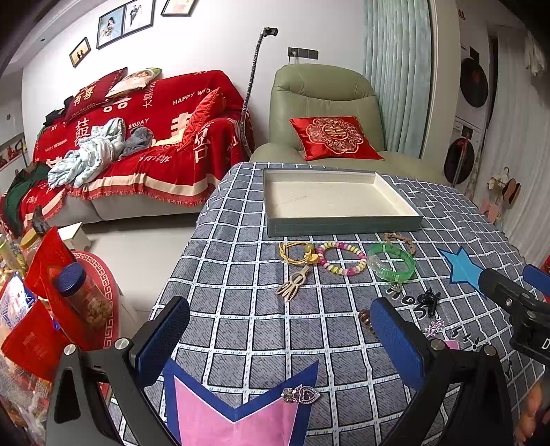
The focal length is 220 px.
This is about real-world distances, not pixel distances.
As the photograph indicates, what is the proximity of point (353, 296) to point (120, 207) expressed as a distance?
51.69 inches

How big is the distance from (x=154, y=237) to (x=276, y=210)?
108.5 cm

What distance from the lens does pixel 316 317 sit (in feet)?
0.706

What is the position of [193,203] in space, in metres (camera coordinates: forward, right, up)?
(0.987, -0.393, 0.097)

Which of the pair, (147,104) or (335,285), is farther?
(147,104)

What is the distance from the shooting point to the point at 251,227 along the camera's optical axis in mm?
356

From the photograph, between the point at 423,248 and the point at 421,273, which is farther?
the point at 423,248

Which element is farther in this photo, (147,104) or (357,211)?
(147,104)

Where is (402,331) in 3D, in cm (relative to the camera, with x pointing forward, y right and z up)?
(6.8, 5.2, -4.4)

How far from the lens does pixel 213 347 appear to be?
0.186 meters

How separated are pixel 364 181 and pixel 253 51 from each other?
5.278 ft

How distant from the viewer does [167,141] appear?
50.83 inches

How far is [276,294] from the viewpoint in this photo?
0.793 ft

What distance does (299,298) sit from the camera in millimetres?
237

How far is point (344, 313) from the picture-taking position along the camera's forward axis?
0.713 feet

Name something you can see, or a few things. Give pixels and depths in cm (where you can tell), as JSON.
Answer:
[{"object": "green bangle", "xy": [391, 265]}, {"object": "red-covered sofa", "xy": [161, 118], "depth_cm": 130.8}, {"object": "beige clip", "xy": [294, 285], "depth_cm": 24.9}, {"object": "empty grey tray", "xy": [343, 227], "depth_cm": 32.9}, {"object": "heart brooch", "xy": [300, 395], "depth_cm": 14.1}, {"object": "green armchair", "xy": [325, 113], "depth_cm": 120.1}]

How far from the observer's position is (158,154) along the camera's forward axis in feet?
3.401

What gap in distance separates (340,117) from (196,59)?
4.243ft
